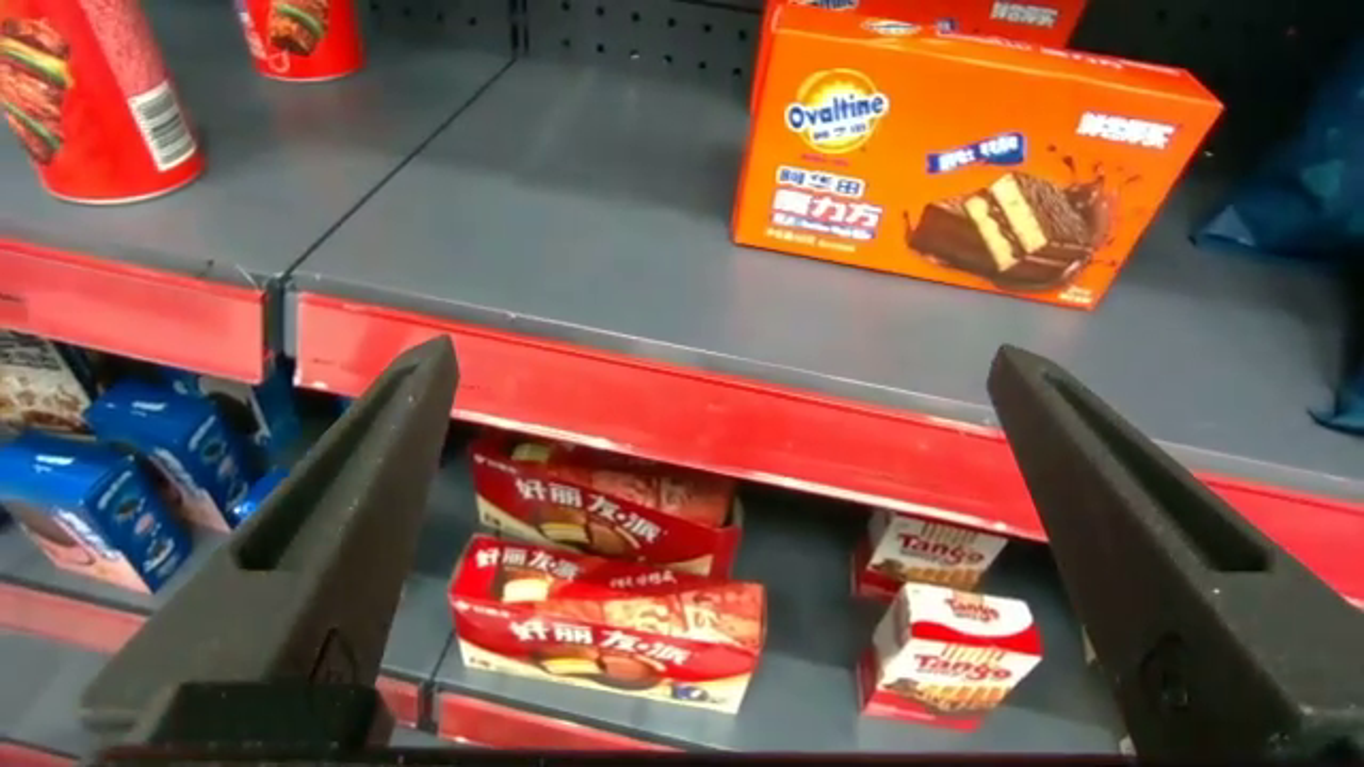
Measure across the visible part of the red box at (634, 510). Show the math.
True span ≈ 23.7 cm
Edge pixels: (474, 478), (738, 531)
Span in the image = √((738 − 474)² + (531 − 478)²) = 269 px
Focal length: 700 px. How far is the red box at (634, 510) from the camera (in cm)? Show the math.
Depth = focal length × true span ÷ span in the image = 700 × 23.7 ÷ 269 = 61.7 cm
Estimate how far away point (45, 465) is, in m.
0.528
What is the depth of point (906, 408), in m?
0.273
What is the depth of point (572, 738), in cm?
56.6
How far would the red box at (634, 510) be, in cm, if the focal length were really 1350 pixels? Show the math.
Depth = focal length × true span ÷ span in the image = 1350 × 23.7 ÷ 269 = 118.9 cm
